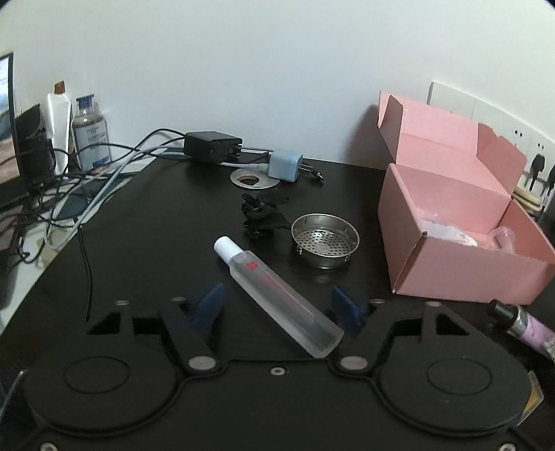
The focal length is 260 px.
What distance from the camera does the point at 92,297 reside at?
14.9cm

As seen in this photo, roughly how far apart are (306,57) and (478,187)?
286 millimetres

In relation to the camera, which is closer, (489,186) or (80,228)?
(80,228)

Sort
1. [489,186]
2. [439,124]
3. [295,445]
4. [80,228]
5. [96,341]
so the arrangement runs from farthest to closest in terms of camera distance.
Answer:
1. [439,124]
2. [489,186]
3. [80,228]
4. [96,341]
5. [295,445]

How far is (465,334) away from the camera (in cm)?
6.4

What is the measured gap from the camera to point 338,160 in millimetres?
400

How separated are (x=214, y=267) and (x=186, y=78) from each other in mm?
323

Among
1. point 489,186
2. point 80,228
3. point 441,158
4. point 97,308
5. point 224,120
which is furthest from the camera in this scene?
point 224,120

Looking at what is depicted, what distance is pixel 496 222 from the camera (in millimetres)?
238

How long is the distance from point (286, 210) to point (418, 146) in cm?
19.3

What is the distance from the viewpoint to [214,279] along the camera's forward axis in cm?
17.9

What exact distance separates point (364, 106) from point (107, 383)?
408mm

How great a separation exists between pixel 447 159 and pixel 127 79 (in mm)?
513

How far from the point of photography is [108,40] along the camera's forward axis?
29.6 cm

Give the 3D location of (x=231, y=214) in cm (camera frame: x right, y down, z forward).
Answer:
(-4.4, -1.1, 24.7)

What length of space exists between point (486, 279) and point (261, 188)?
9.66 inches

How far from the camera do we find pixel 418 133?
312 mm

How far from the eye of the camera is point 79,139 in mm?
343

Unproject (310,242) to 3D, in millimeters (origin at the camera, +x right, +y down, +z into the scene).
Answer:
(28, 14, 219)

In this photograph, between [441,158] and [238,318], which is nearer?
[238,318]

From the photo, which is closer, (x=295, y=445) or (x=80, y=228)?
(x=295, y=445)

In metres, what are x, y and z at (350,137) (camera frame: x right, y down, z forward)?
(0.112, -0.137, 0.376)

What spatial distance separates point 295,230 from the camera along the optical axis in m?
0.214
